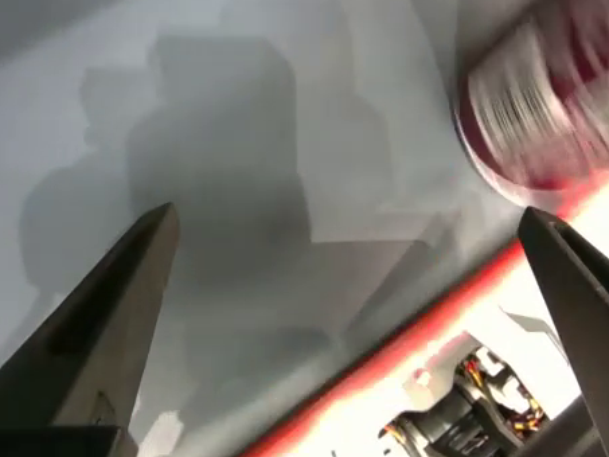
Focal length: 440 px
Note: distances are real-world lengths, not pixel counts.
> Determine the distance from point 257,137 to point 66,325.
8.5 centimetres
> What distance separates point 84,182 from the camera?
14.1 centimetres
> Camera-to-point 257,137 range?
14.7 centimetres
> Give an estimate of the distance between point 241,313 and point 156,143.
6.1 centimetres
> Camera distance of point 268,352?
13.7 centimetres
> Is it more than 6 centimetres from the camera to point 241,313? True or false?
true
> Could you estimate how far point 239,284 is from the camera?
14.0 centimetres
